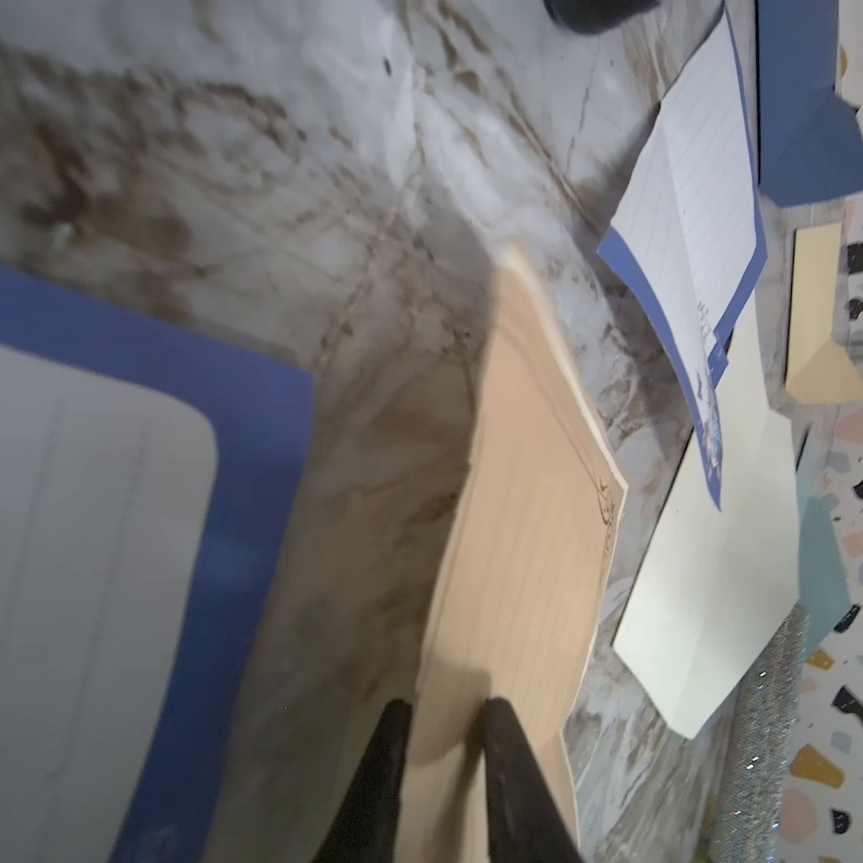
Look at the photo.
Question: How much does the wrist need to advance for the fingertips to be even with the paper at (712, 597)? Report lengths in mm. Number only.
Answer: 165

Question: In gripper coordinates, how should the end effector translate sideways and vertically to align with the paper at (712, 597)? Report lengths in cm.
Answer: 16.1 to the right and 12.3 down

